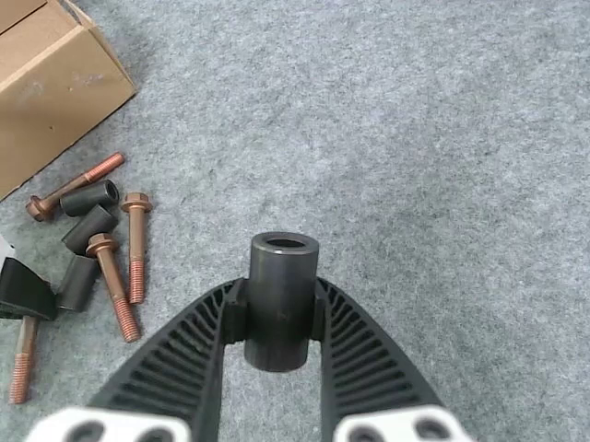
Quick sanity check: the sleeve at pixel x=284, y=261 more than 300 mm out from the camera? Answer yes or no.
No
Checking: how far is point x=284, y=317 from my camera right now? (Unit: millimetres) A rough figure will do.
118 mm
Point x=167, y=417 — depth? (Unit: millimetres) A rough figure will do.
77 mm
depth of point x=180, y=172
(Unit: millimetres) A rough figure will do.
303 mm
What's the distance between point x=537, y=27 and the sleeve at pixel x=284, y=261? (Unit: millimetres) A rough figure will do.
298 mm
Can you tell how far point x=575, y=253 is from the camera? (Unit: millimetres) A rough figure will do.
234 mm
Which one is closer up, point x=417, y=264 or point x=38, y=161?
Point x=417, y=264
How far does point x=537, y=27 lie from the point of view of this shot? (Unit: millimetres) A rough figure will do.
301 mm
